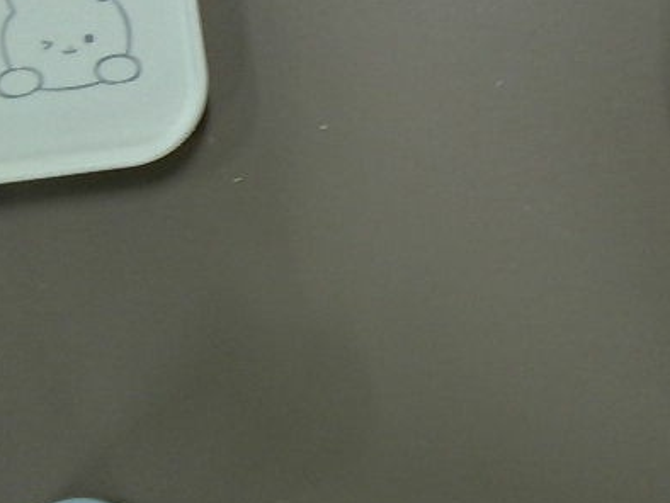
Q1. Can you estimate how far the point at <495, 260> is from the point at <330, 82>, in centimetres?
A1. 10.0 cm.

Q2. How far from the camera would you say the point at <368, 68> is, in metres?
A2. 0.319 m.

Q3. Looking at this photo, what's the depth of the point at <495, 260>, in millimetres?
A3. 318 mm.

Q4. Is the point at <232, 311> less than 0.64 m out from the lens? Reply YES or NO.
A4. YES.

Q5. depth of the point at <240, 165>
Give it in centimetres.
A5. 32.6 cm.

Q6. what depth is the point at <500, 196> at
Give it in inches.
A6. 12.5 in.

